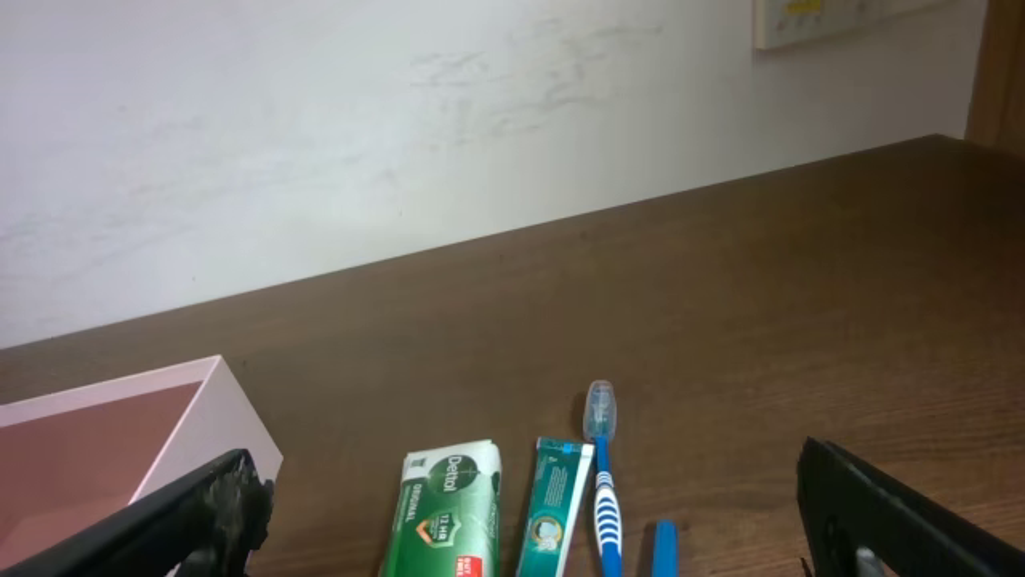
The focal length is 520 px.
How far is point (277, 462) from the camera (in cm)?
34.8
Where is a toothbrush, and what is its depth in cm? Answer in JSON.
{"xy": [599, 414], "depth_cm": 31.0}
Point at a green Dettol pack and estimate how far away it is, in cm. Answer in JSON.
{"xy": [442, 545], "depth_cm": 24.2}
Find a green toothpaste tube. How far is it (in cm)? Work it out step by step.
Location: (561, 473)
Opposite edges: (529, 506), (576, 514)
Size in pixels = √((576 - 529)² + (514 - 506)²) = 48 px
Physical size ≈ 2.4 cm
Depth = focal length × physical size / size in pixels = 520 × 2.4 / 48 = 26.0 cm
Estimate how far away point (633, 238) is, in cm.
54.7
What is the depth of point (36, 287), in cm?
61.1
